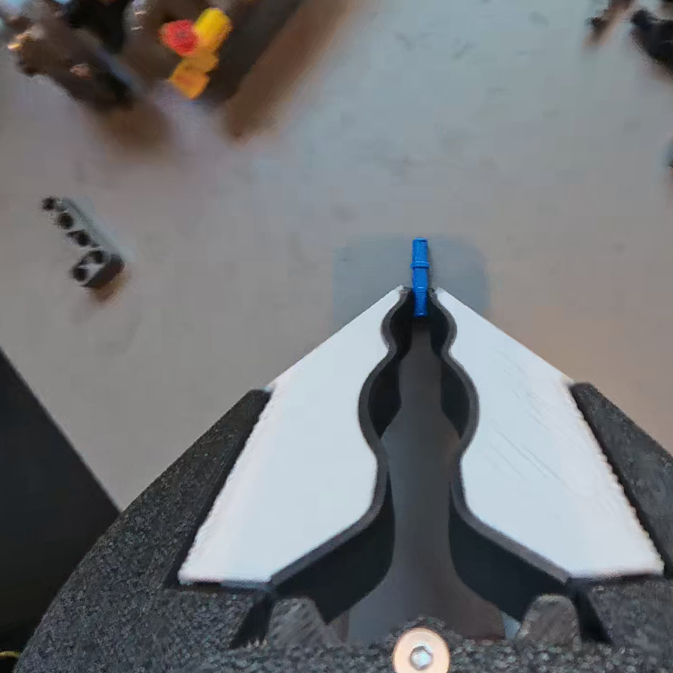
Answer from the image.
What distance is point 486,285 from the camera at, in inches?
roughly 5.8 in
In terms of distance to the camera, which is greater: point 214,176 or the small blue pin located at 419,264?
point 214,176
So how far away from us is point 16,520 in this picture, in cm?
roughly 29.6 cm
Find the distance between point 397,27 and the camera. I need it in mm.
roughly 159 mm
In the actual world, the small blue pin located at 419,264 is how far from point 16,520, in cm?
roughly 27.0 cm
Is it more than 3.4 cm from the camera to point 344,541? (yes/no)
yes
